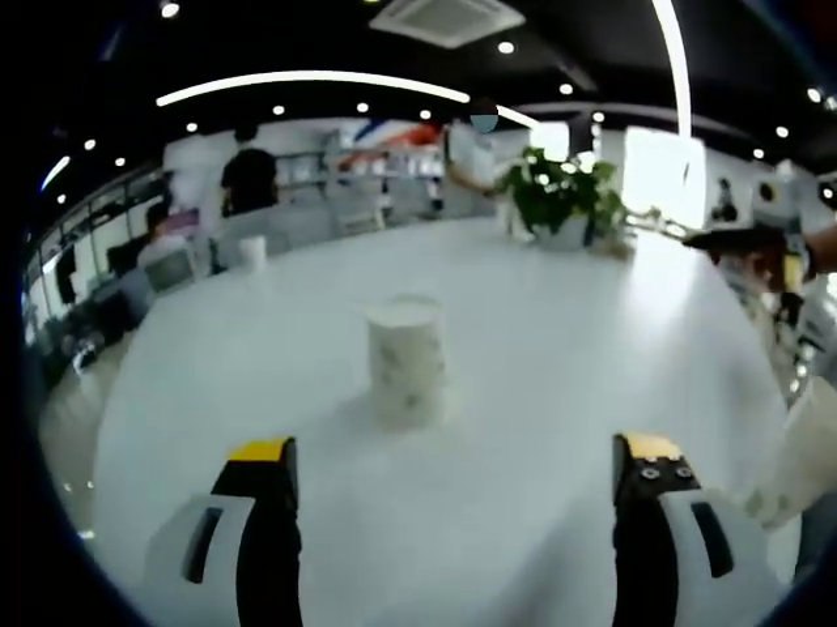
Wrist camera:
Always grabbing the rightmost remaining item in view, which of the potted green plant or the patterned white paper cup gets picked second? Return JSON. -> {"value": "the patterned white paper cup"}
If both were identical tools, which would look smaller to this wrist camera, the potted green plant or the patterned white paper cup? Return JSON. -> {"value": "the potted green plant"}
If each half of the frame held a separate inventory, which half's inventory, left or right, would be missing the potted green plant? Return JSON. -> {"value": "left"}
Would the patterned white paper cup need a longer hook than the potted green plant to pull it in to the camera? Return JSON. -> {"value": "no"}
